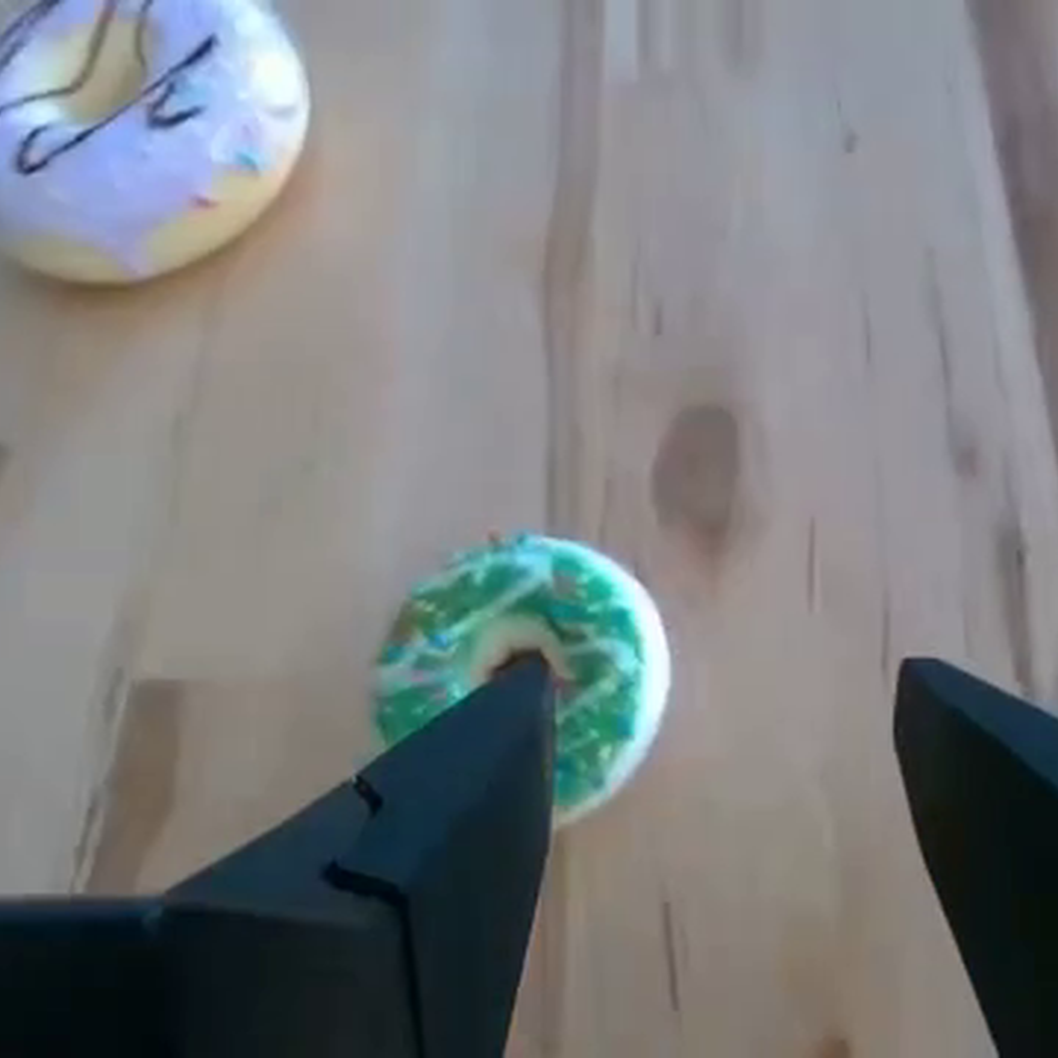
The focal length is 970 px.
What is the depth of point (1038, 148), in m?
0.208
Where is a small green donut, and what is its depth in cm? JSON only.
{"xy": [533, 592], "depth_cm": 16.1}
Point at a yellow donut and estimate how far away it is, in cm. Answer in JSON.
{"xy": [127, 133], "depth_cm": 20.7}
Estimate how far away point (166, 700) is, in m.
0.183
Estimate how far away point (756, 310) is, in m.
0.201
